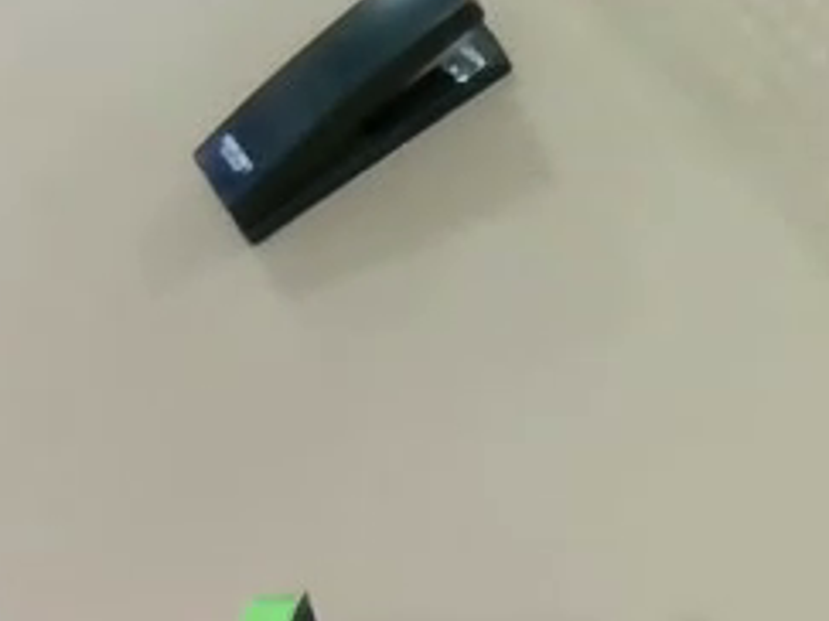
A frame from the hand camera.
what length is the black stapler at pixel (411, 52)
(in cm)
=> Maybe 11.3 cm.
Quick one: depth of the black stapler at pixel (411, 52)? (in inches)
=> I'd say 16.4 in.
